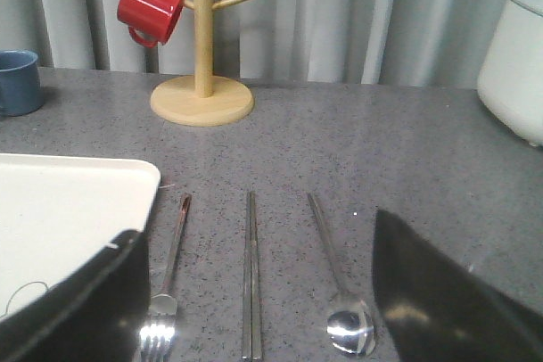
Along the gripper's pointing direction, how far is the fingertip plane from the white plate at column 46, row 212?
10.6 inches.

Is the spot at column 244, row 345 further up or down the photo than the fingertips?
Down.

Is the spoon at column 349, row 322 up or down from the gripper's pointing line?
Down.

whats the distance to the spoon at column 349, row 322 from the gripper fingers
10.1 inches.

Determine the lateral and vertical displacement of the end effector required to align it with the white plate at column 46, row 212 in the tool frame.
Left: 8.0 inches and down: 5.6 inches.

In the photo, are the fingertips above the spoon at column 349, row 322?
Yes.

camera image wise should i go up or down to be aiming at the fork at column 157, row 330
Down.

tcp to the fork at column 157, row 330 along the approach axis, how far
6.1 inches.

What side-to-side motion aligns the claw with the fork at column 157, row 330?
Left: 3.0 inches.

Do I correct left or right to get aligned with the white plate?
Left.

